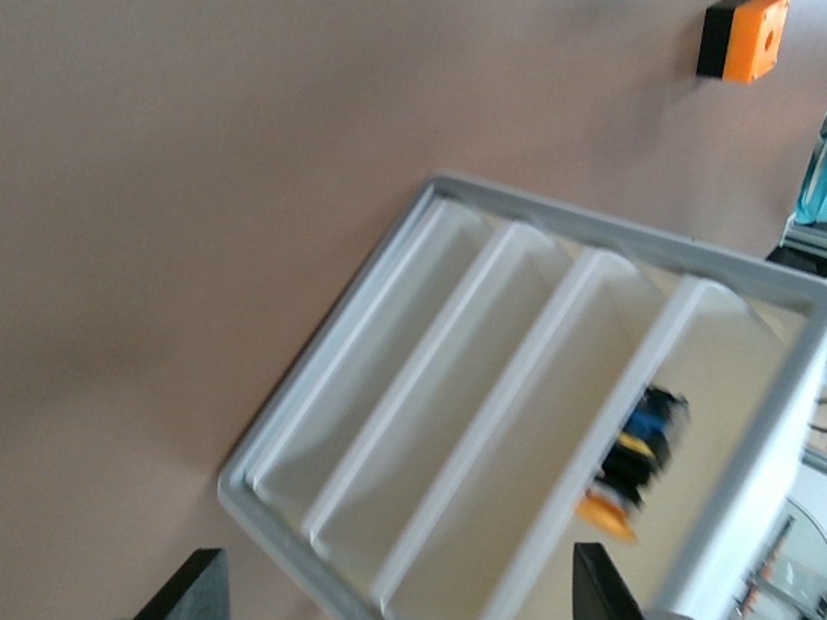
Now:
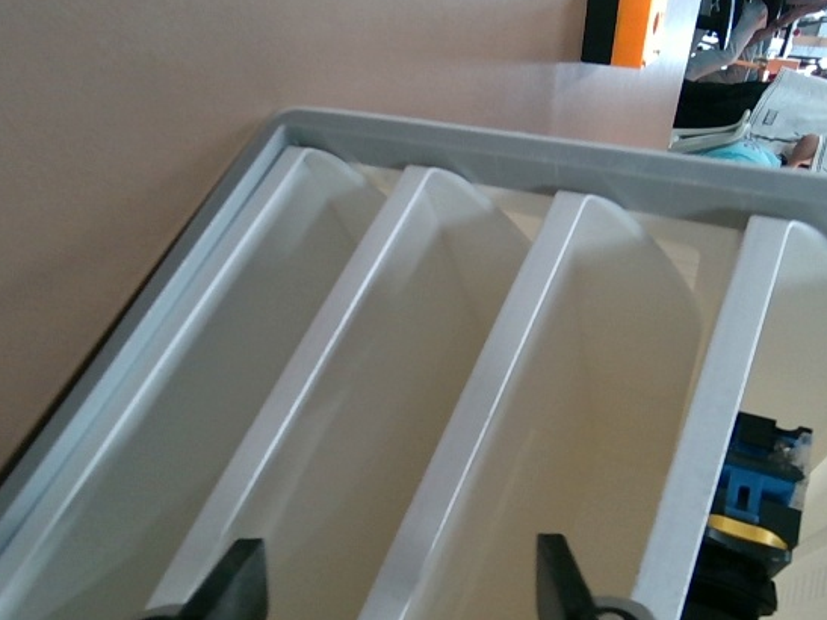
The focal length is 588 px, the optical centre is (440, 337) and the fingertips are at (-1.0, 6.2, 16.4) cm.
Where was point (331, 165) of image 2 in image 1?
[461, 210]
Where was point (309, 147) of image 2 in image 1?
[448, 197]
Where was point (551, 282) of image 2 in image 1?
[572, 302]
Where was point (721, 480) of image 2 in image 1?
[631, 417]
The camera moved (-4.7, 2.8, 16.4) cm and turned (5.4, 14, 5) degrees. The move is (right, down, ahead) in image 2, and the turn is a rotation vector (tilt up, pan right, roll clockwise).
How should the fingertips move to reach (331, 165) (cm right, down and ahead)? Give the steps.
Match in image 1: (461, 210)
Lens distortion: small
With the camera's turn undone = (461, 210) rotated by (-5.4, -14, -5) degrees = (307, 270)
Disparity in y = 270 - 165 = 105 px
Pixels from centre = 270 - 337 = -67 px
Depth = (focal length * move down - pixels from centre * move ahead) / disparity = (588 * 2.8 - (-67) * 16.4) / 105 = (1646.4 - (-1098.8)) / 105 = 2745.2 / 105 = 26.1 cm
Right of the camera = (x - centre x) * depth / focal length = (331 - 440) * 26.1 / 588 = -4.8 cm
Down from the camera = (y - centre y) * depth / focal length = (165 - 337) * 26.1 / 588 = -7.6 cm
From the fingertips = (right, down, depth) - fingertips = (-4.8, -7.6, 26.1) - (-1.0, 6.2, 16.4) = (-3.8, -13.8, 9.7) cm
Between the fingers? no
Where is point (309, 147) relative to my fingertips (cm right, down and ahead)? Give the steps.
Match in image 1: (448, 197)
Lens distortion: small
With the camera's turn undone = (448, 197) rotated by (-5.4, -14, -5) degrees = (293, 258)
Disparity in y = 258 - 147 = 111 px
Pixels from centre = 258 - 337 = -79 px
Depth = (focal length * move down - pixels from centre * move ahead) / disparity = (588 * 2.8 - (-79) * 16.4) / 111 = (1646.4 - (-1295.6)) / 111 = 2942 / 111 = 26.5 cm
Right of the camera = (x - centre x) * depth / focal length = (309 - 440) * 26.5 / 588 = -5.9 cm
Down from the camera = (y - centre y) * depth / focal length = (147 - 337) * 26.5 / 588 = -8.6 cm
From the fingertips = (right, down, depth) - fingertips = (-5.9, -8.6, 26.5) - (-1.0, 6.2, 16.4) = (-4.9, -14.8, 10.1) cm
Between the fingers? no
